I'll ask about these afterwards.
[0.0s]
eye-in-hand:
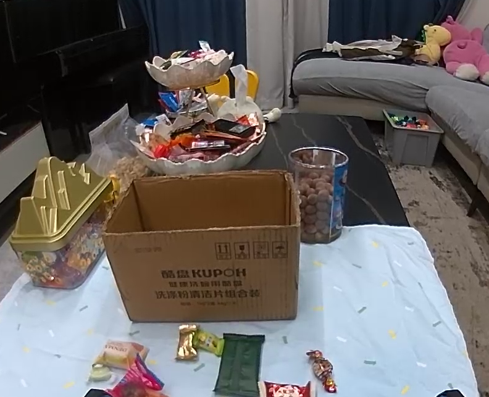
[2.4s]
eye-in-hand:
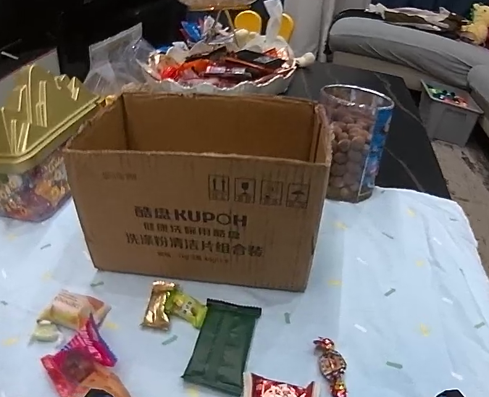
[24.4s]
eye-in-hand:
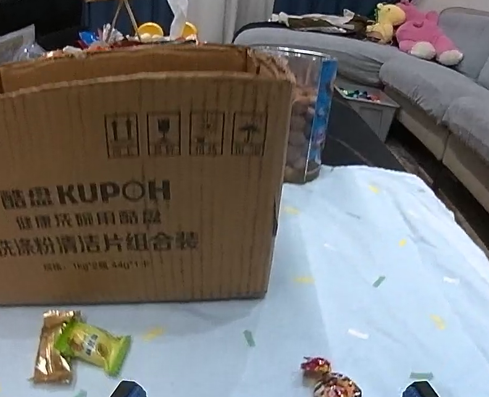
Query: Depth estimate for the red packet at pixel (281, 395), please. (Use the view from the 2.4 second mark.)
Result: 26.6 centimetres
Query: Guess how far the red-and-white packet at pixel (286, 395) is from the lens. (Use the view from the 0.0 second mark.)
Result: 36.6 centimetres
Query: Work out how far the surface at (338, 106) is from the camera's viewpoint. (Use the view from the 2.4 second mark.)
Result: 44.8 centimetres
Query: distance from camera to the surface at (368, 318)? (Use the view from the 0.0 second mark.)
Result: 47.6 centimetres
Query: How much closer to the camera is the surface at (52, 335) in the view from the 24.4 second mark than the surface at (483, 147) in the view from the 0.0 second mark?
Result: 99.8 centimetres
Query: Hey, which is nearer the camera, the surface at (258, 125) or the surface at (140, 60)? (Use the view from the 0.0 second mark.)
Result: the surface at (258, 125)
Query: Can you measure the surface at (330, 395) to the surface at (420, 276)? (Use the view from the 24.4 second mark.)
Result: 15.3 centimetres
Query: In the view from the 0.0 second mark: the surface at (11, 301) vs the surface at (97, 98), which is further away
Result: the surface at (97, 98)
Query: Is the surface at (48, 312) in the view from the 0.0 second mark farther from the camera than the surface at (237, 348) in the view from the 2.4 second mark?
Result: yes
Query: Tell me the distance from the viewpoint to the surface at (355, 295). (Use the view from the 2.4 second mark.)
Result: 37.3 centimetres
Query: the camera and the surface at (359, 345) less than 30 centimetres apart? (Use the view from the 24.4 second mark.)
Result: yes
